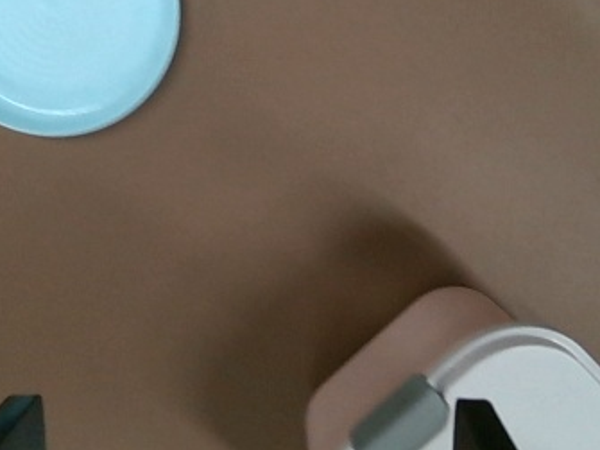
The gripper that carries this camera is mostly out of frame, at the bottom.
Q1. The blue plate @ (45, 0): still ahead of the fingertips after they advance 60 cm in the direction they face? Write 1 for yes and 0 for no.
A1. 0

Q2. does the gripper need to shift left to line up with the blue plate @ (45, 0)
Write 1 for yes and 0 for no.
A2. 1

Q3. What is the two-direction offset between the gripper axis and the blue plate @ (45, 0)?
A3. left by 16.9 cm and up by 15.8 cm

